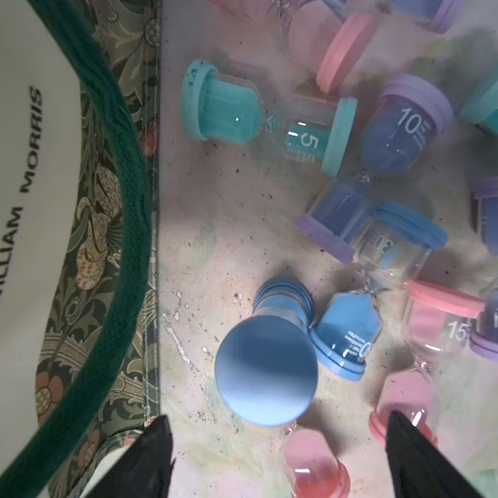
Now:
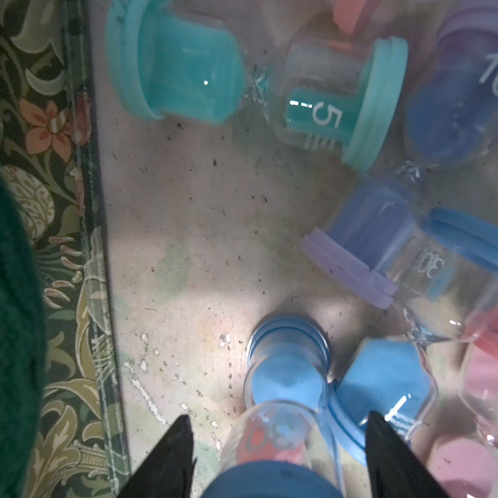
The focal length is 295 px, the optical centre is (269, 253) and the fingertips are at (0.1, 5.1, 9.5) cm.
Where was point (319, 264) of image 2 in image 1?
[304, 233]
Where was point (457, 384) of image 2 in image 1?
[403, 332]
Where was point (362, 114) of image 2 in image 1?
[329, 141]
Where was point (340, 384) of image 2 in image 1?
[318, 325]
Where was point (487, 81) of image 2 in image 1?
[402, 124]
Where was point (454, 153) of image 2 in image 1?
[388, 166]
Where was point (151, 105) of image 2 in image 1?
[202, 132]
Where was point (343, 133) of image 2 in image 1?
[319, 152]
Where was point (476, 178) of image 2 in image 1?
[413, 186]
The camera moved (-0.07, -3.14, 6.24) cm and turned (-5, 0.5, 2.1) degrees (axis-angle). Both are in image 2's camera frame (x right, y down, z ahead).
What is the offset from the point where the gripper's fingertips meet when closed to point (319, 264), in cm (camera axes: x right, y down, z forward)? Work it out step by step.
Match in image 1: (304, 233)
Lens distortion: small
Corrected for the turn = (304, 233) rotated by (5, -0.5, -2.1) degrees = (300, 206)
Parallax in y = 206 - 264 = -58 px
Pixels from centre = 206 - 253 = -47 px
Depth = (focal length * move down - pixels from centre * move ahead) / parallax = (295 * (-3.14) - (-47) * 6.24) / (-58) = (-926.3 - (-293.28)) / (-58) = -633.02 / (-58) = 10.9 cm
Right of the camera = (x - centre x) * depth / focal length = (319 - 269) * 10.9 / 295 = 1.8 cm
Down from the camera = (y - centre y) * depth / focal length = (264 - 253) * 10.9 / 295 = 0.4 cm
From the fingertips = (right, down, depth) - fingertips = (1.8, 0.4, 10.9) - (0.1, 5.1, 9.5) = (1.7, -4.7, 1.4) cm
Between the fingers? no
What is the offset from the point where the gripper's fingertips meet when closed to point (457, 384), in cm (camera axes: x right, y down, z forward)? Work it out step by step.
Match in image 1: (403, 332)
Lens distortion: small
Corrected for the turn = (403, 332) rotated by (5, -0.5, -2.1) degrees = (400, 300)
Parallax in y = 300 - 384 = -84 px
Pixels from centre = 300 - 253 = 47 px
Depth = (focal length * move down - pixels from centre * move ahead) / parallax = (295 * (-3.14) - 47 * 6.24) / (-84) = (-926.3 - 293.28) / (-84) = -1219.58 / (-84) = 14.5 cm
Right of the camera ~ 9.3 cm
Down from the camera ~ 6.0 cm
From the fingertips = (right, down, depth) - fingertips = (9.3, 6.0, 14.5) - (0.1, 5.1, 9.5) = (9.2, 0.9, 5.0) cm
Between the fingers? no
